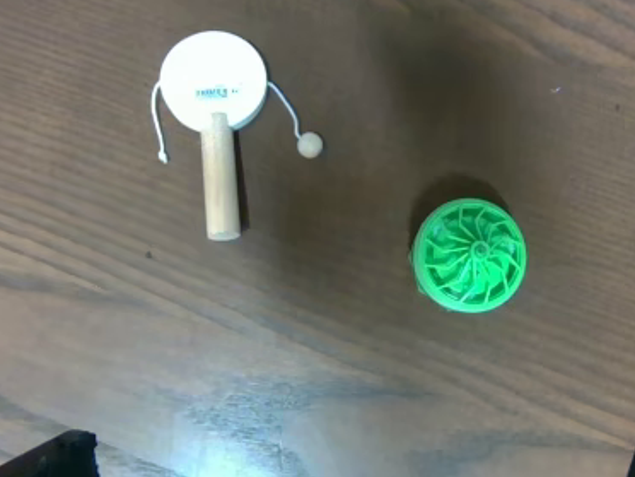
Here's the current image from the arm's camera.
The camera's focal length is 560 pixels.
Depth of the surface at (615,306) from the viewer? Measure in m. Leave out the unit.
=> 0.267
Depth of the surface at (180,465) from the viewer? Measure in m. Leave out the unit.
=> 0.256
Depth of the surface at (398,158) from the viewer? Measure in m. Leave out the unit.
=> 0.277
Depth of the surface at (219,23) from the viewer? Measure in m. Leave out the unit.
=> 0.286
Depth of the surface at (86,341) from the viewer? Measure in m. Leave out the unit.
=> 0.264
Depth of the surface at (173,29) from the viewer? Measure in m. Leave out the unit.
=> 0.286
